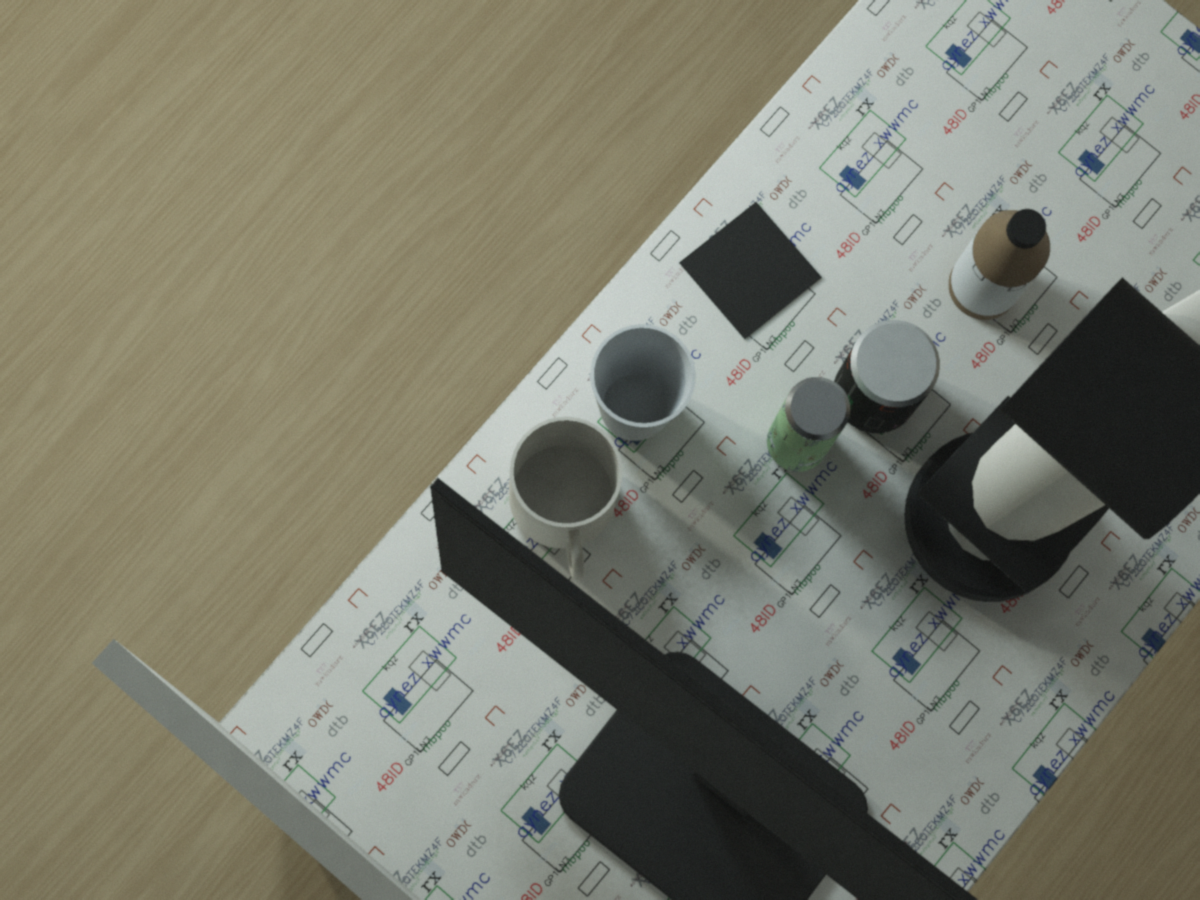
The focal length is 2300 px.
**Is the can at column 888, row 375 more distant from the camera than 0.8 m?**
yes

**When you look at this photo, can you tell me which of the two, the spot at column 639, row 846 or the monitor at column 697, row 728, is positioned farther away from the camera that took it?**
spot at column 639, row 846

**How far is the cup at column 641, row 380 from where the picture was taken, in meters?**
1.98

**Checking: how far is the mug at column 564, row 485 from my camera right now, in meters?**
1.96

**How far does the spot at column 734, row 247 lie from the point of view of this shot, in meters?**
2.01

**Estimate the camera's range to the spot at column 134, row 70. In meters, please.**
2.91

